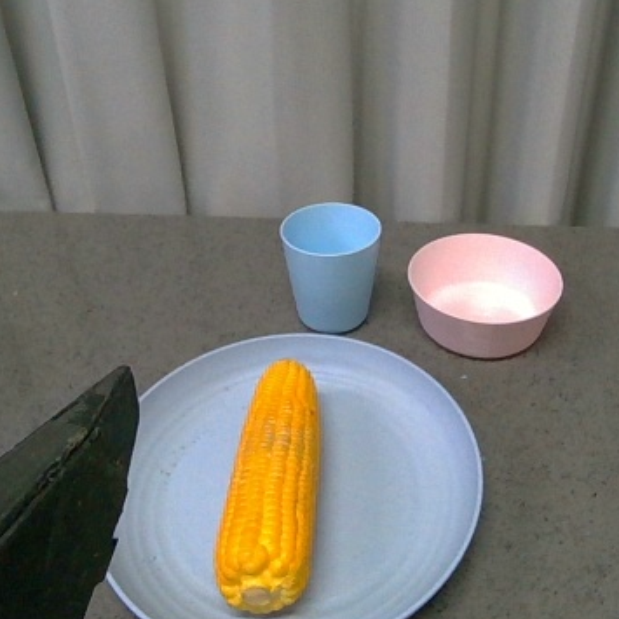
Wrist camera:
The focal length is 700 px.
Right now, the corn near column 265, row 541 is 10.8 inches from the gripper tips.
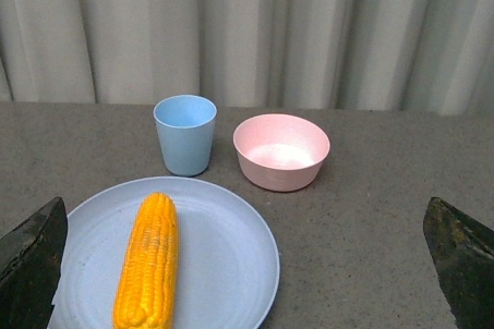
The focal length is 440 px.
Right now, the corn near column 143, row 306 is 10.9 inches from the gripper tips.
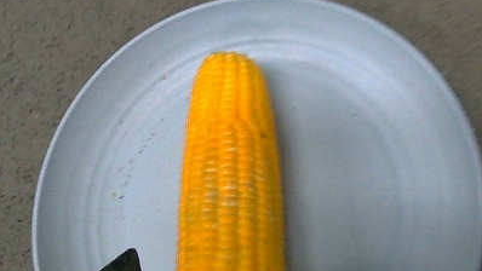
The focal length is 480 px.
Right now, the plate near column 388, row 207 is 5.9 inches from the gripper tips.
